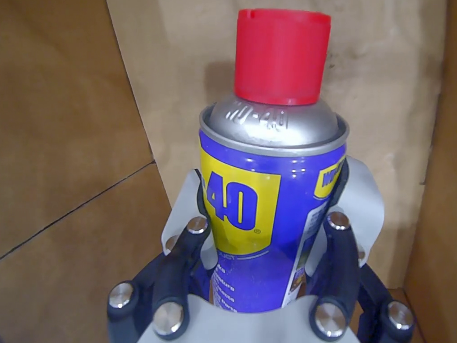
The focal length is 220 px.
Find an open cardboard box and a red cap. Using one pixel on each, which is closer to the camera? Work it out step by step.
Open cardboard box: pixel (46, 100), depth ≈ 11.0 cm
Red cap: pixel (281, 60), depth ≈ 6.8 cm
Comparison: 6.8 < 11.0
Closer to the camera: red cap
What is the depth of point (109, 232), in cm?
14.7
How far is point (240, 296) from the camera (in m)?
0.116
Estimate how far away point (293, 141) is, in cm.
7.3
